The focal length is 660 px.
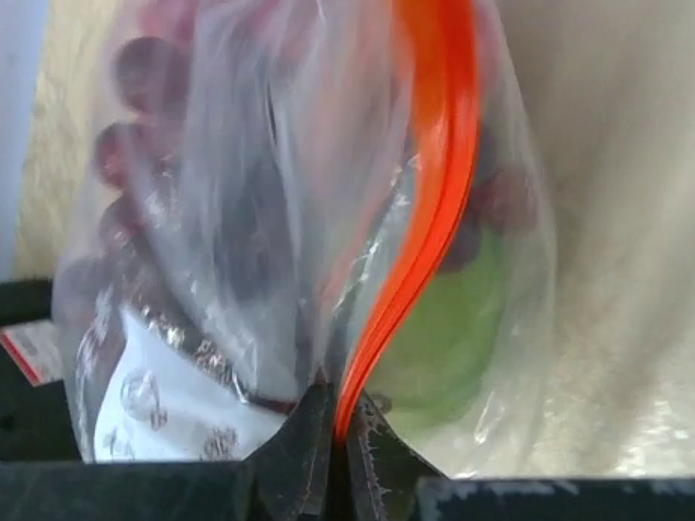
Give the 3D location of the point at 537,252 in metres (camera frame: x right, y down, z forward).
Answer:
(0.066, -0.003, 0.228)

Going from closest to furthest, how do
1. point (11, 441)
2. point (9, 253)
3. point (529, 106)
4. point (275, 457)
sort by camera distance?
1. point (275, 457)
2. point (529, 106)
3. point (11, 441)
4. point (9, 253)

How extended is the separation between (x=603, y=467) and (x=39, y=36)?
439 millimetres

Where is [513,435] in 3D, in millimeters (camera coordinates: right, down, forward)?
(61, 64, 242)

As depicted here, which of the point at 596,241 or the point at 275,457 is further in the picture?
the point at 596,241

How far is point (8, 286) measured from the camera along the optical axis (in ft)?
1.469

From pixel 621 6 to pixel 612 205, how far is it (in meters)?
0.067

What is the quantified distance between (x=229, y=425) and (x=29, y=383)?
0.846 ft

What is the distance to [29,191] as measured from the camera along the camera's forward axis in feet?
1.592

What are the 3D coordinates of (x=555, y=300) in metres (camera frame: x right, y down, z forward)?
(0.077, 0.015, 0.243)

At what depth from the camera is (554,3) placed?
22.8cm

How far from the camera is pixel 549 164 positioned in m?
0.238

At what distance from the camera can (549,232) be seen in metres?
0.235

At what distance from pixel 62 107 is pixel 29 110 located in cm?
5.3

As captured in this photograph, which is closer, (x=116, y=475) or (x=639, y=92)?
(x=116, y=475)

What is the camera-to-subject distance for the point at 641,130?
0.217 m

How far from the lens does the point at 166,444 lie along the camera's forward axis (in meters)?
0.178

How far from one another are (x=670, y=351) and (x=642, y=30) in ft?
0.354

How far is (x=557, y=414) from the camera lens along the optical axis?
0.251 meters

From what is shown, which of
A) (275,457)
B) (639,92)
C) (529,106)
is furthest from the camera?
(529,106)

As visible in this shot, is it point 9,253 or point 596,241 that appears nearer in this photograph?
point 596,241

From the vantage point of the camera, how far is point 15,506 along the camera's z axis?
0.033 metres

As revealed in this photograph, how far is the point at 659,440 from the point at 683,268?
6.1cm
